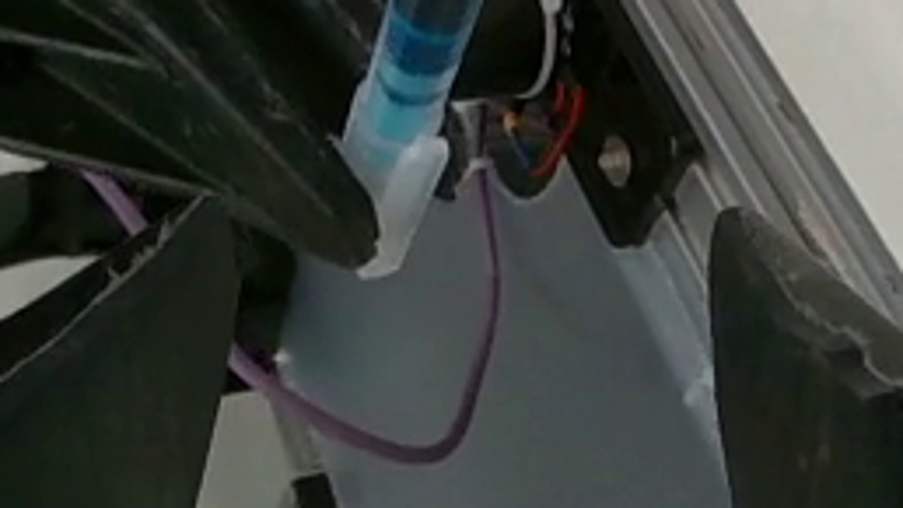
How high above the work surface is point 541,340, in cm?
Its height is 0 cm.
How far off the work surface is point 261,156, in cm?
Its height is 23 cm.
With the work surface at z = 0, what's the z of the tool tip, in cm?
The drop is 22 cm.
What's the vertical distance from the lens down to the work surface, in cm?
It's 29 cm up.
